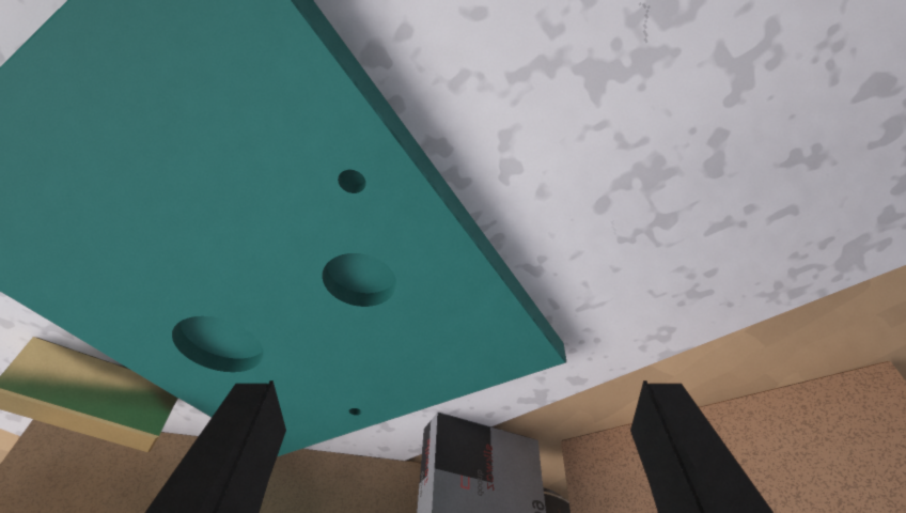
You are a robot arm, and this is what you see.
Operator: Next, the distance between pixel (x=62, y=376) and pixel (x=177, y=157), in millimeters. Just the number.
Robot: 114
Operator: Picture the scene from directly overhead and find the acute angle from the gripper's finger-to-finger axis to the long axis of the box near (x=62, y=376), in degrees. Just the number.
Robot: 35
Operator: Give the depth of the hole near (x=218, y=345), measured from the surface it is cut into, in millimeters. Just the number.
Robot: 6
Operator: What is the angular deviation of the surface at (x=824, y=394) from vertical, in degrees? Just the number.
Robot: 0
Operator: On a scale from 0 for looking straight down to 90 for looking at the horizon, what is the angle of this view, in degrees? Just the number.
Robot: 41
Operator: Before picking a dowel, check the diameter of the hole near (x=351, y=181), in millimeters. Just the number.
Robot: 7
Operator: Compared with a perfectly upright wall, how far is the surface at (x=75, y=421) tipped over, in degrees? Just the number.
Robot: 90
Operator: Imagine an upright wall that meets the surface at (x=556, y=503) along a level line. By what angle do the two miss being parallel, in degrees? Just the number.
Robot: 0
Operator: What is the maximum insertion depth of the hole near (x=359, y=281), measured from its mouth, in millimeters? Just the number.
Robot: 6
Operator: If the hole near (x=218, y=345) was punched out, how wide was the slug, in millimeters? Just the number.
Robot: 30
